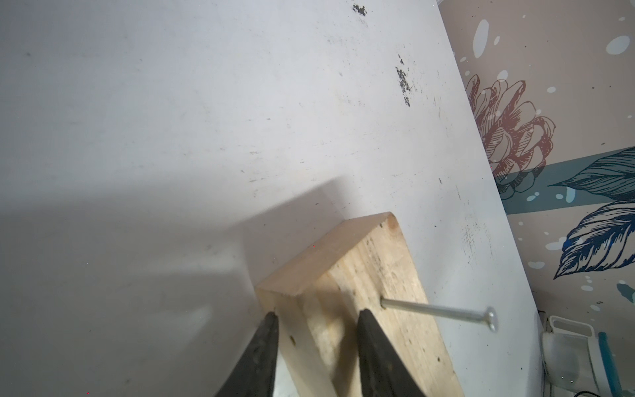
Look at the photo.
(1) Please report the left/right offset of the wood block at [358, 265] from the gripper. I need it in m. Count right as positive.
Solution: +0.019
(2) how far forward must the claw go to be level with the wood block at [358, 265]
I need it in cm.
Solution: 1.6
